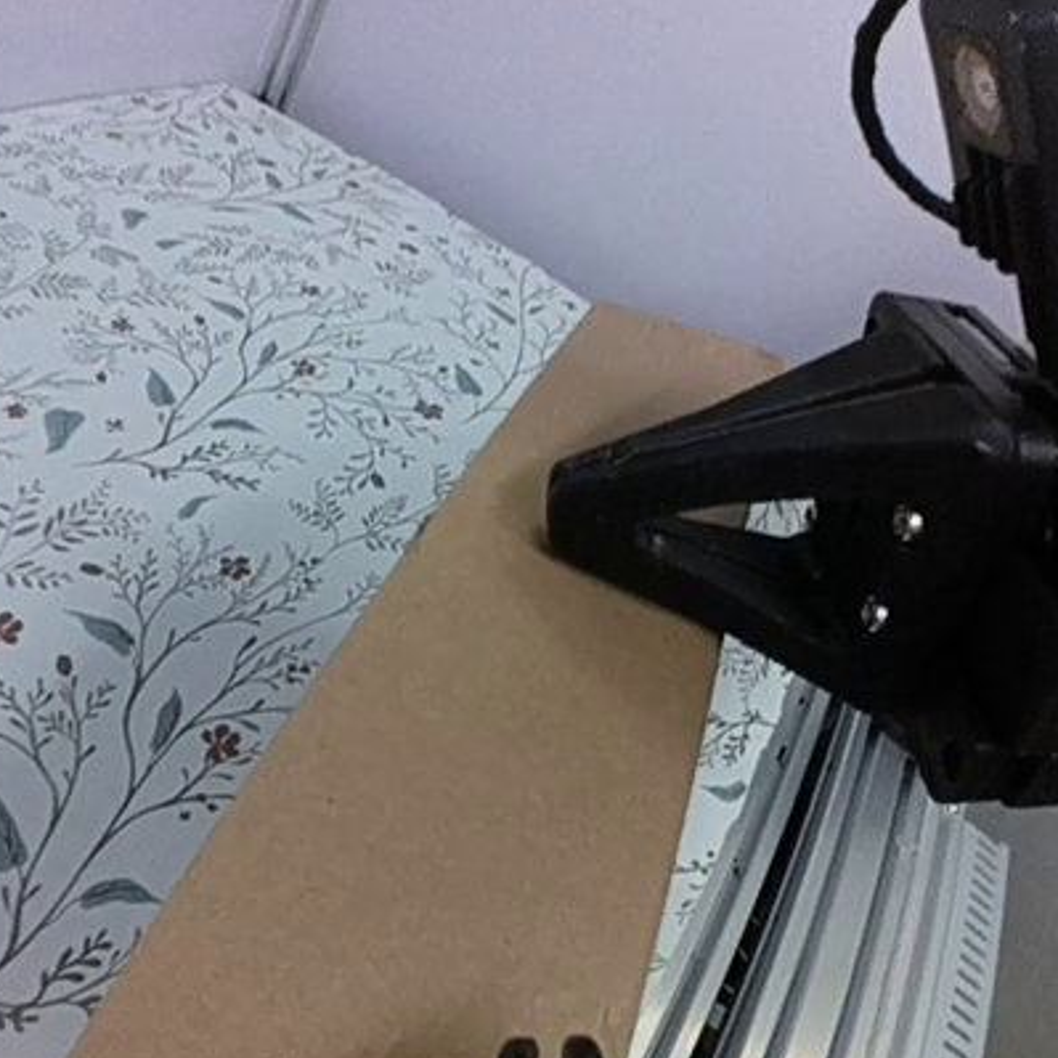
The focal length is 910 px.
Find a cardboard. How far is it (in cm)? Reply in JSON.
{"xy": [433, 879], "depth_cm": 11.4}
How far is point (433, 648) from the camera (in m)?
0.14
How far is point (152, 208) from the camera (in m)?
0.53
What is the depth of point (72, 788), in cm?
27.4
